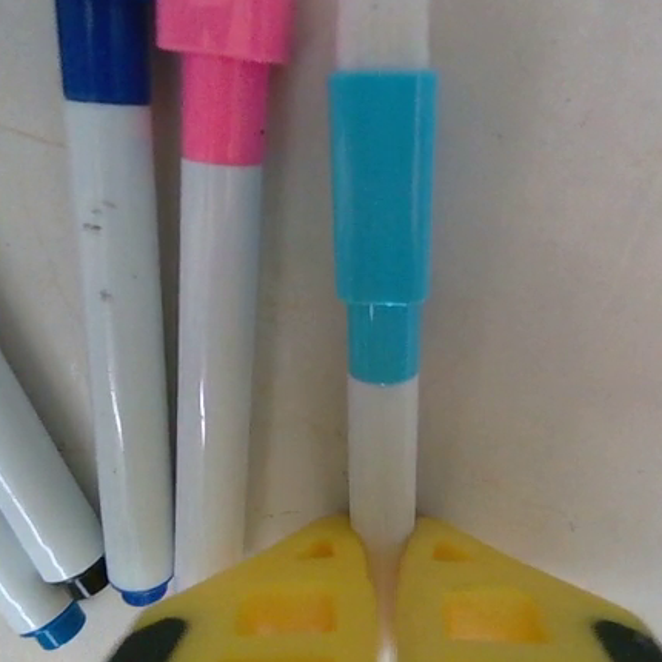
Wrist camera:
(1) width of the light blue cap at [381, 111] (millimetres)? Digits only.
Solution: 10
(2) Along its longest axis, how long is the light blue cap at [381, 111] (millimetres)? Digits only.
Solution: 35
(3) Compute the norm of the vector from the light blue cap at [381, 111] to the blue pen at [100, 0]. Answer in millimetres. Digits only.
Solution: 29
